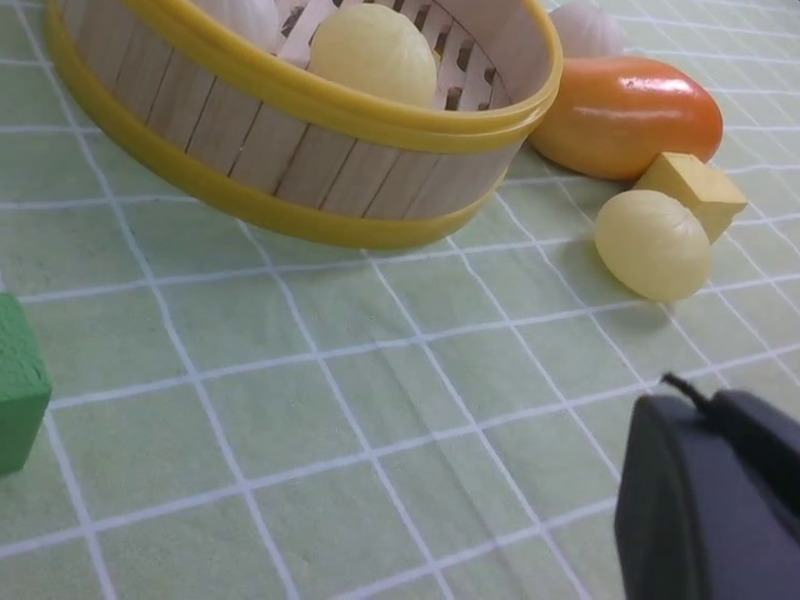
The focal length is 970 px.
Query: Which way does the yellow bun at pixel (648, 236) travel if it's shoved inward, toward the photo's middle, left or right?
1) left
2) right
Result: 1
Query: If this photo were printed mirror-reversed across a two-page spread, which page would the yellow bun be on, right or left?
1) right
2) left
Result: 2
